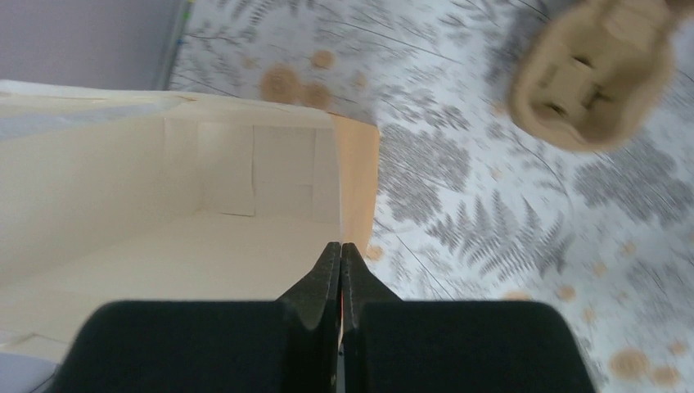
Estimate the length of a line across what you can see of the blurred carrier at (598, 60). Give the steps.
True size ≈ 10.6 cm
Endpoints: (541, 32), (662, 92)
Apparent size = √((662 - 541)² + (92 - 32)²) = 135 px
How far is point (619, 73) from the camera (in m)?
0.30
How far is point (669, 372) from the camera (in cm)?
40.1
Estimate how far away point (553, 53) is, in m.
0.28
